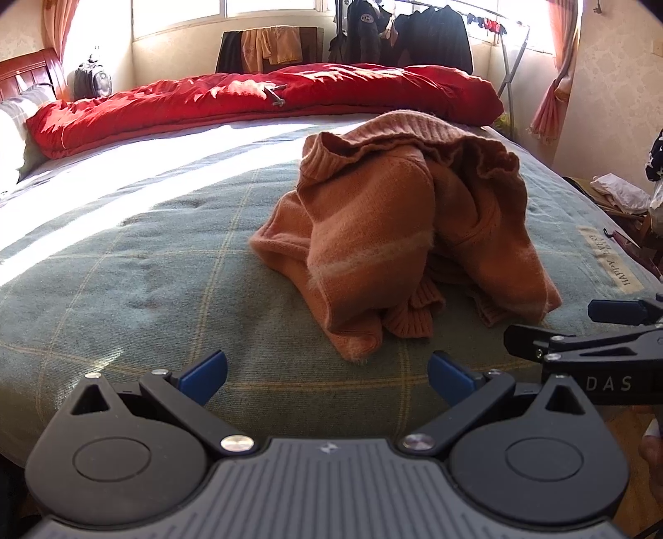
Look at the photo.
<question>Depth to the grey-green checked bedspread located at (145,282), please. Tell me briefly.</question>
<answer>About 27.1 centimetres from the camera.</answer>
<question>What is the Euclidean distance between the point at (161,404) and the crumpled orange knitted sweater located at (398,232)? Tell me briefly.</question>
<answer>Somewhere around 15.7 centimetres.</answer>
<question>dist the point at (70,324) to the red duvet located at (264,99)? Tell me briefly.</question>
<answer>approx 81.0 centimetres</answer>
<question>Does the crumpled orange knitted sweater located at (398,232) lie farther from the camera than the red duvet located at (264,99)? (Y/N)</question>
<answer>N.</answer>
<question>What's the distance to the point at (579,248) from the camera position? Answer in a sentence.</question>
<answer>The point at (579,248) sits about 35.2 centimetres away.</answer>
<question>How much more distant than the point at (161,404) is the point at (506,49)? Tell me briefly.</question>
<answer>By about 164.1 centimetres.</answer>
